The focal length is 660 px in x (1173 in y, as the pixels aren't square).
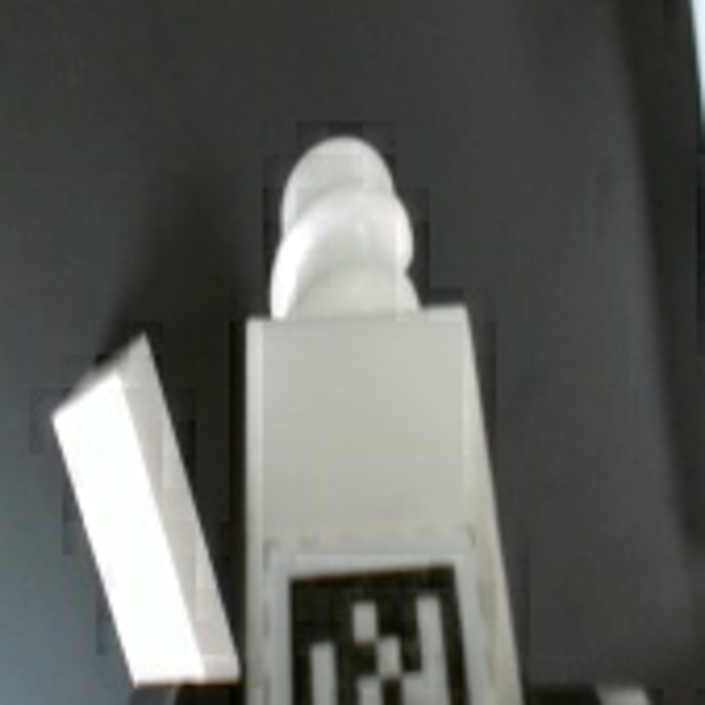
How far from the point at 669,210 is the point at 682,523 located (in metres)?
0.06

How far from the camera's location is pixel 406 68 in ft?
0.68

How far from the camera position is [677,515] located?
228 mm

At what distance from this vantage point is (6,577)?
221mm

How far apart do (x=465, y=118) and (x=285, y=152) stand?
5.7 cm

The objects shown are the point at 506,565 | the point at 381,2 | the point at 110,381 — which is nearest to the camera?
the point at 110,381

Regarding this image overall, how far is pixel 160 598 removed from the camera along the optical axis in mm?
186

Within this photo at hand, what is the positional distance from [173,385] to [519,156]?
0.391 ft

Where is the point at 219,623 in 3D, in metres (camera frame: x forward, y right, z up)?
(0.213, -0.044, -0.050)

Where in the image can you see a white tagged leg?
(373,548)

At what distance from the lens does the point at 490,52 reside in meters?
0.21

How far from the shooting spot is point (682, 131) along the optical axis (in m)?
0.21

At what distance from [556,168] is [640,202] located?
28mm

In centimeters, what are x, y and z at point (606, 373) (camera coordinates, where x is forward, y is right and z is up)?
(22.1, 8.4, -0.4)

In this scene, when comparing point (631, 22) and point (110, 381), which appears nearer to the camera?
point (110, 381)

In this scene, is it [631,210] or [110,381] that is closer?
[110,381]

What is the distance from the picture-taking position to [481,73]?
0.680 ft

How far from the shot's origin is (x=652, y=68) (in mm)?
209
